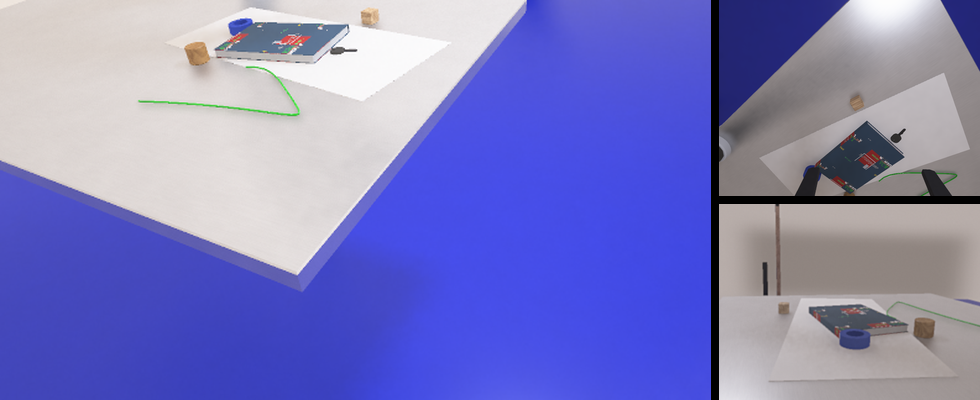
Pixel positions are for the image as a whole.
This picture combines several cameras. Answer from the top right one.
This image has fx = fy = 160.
In this image, the depth of the key seen at (897, 136) is roughly 0.422 m.
For the book seen at (859, 158) versus the block seen at (857, 102), closer to the camera is the block.
In the real scene, the book seen at (859, 158) and the key seen at (897, 136) are separated by 0.123 m, point to point.
